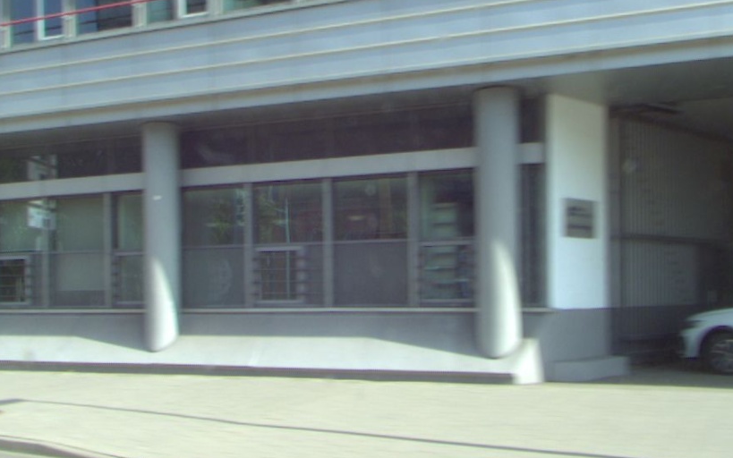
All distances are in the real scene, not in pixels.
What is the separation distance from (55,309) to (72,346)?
1.16 m

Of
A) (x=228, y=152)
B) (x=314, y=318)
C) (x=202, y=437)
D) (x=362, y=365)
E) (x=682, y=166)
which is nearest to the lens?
(x=202, y=437)

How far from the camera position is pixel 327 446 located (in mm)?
8712

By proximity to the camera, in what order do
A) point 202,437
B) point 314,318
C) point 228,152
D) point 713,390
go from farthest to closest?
point 228,152 → point 314,318 → point 713,390 → point 202,437

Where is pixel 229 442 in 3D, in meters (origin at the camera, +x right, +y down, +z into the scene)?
(-1.44, 2.15, 8.99)

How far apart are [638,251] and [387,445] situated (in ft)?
27.7

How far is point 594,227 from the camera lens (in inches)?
582

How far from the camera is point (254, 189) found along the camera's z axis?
51.3 feet

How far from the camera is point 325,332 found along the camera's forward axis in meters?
14.5

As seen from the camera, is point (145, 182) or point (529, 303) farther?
point (145, 182)

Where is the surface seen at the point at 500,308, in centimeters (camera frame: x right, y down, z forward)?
(198, 114, 1321)

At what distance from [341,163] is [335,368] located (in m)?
3.34

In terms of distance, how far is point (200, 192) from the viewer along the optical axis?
16.7 meters

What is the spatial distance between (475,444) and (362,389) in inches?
160

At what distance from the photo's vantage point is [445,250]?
49.8 ft

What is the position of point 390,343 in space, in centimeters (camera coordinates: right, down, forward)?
(36, 175, 1400)

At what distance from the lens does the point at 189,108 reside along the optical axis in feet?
48.5

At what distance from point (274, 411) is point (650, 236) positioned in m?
8.12

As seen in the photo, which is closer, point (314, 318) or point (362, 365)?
point (362, 365)

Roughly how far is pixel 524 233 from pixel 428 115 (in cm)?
247

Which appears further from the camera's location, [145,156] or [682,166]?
[682,166]

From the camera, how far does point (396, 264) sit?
14.7m

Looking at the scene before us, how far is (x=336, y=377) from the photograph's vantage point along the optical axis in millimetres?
13933
